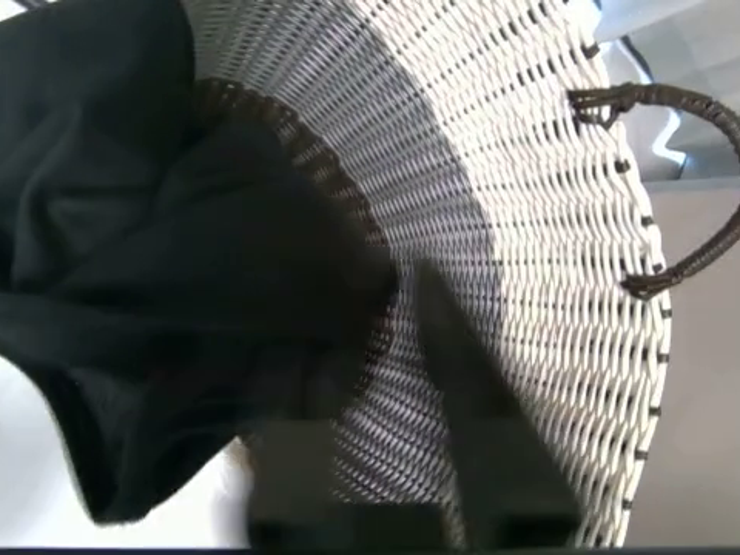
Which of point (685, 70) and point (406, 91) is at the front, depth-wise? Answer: Point (406, 91).
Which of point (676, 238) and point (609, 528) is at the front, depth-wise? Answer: Point (609, 528).
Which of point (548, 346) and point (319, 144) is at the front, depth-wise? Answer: Point (548, 346).
